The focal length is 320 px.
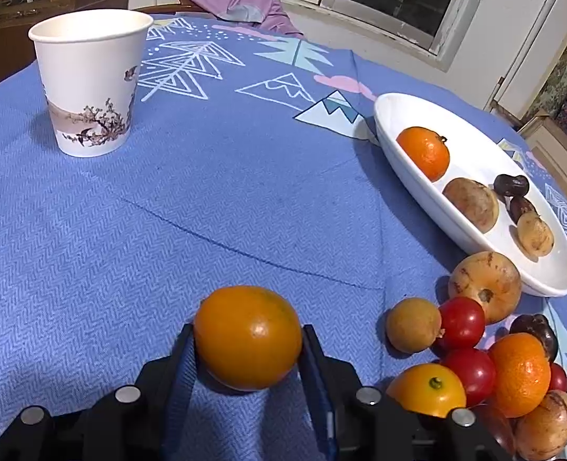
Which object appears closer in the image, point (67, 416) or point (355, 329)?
point (67, 416)

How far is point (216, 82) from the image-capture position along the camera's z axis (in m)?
0.29

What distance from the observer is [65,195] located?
14.8 cm

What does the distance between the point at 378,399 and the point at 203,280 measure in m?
0.10

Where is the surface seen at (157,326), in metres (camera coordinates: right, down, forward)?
(-0.051, 0.039, 0.121)

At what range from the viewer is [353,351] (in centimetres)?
14.1

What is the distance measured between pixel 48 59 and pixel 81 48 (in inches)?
0.88

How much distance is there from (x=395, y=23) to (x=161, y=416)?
157.0 cm

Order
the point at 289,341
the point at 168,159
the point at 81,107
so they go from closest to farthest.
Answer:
the point at 289,341 → the point at 81,107 → the point at 168,159

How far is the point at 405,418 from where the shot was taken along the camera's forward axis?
6.5cm

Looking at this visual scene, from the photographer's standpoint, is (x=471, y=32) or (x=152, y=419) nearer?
(x=152, y=419)

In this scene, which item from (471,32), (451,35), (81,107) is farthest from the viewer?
(451,35)

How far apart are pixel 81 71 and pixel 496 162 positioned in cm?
42.2

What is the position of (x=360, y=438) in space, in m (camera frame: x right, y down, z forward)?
(0.020, 0.049, 0.065)

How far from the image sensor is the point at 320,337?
0.465ft

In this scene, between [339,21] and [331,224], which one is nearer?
[331,224]

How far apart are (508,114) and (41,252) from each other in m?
1.79

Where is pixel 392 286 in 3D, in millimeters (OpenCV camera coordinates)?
(62, 30, 174)

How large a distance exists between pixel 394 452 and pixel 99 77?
0.20 metres

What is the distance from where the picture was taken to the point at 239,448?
0.324ft

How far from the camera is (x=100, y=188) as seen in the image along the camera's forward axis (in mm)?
159

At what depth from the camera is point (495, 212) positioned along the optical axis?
0.19 meters

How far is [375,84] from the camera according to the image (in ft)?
1.33
